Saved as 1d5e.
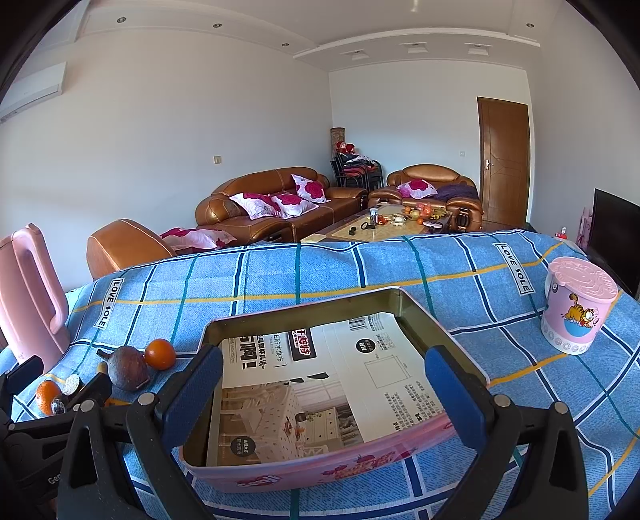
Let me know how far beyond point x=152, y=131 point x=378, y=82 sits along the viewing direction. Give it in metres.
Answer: 1.60 m
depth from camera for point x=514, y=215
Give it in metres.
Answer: 3.02 m
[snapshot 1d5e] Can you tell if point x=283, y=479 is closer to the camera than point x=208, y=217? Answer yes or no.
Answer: Yes
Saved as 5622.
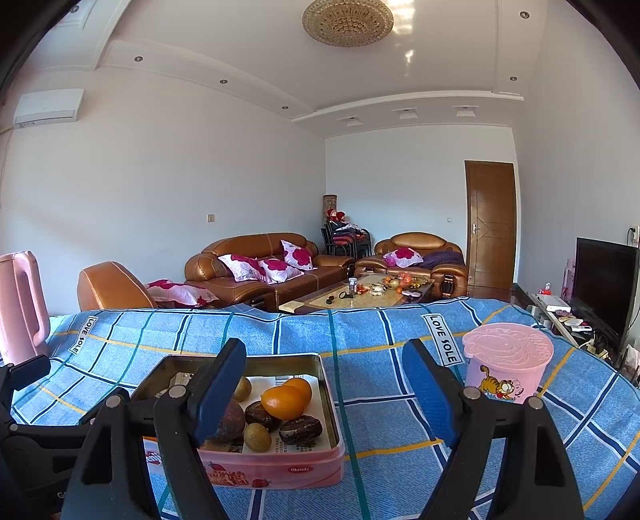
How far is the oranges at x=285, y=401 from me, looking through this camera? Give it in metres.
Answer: 0.20 m
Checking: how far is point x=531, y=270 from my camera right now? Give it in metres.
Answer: 2.61 m
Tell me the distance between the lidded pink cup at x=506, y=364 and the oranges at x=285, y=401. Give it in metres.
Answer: 0.20 m
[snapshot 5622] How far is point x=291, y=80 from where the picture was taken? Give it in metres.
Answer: 2.39 m
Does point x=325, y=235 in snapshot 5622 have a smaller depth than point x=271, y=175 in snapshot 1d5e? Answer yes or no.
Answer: No
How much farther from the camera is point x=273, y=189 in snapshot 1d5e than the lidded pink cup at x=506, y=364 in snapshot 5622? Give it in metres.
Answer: 2.47 m
